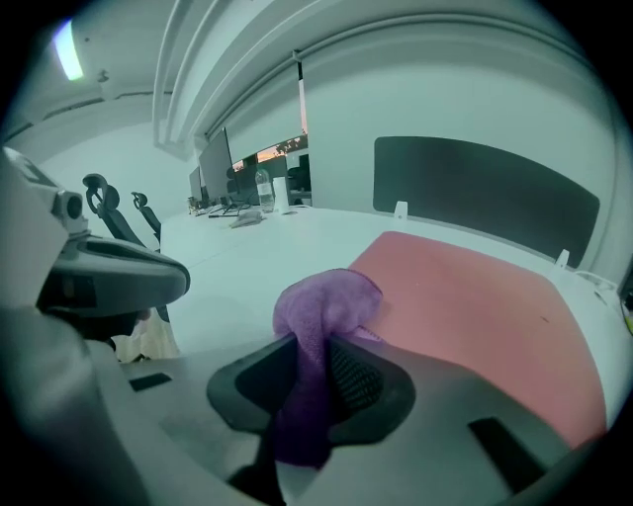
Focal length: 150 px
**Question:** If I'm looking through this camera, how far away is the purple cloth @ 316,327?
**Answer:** 10 cm

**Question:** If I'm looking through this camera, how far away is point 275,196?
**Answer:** 62 cm

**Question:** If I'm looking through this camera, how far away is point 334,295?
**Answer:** 12 cm

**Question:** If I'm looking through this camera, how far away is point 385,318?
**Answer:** 14 cm

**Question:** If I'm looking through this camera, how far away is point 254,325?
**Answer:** 15 cm

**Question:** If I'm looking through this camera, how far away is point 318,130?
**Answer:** 70 cm

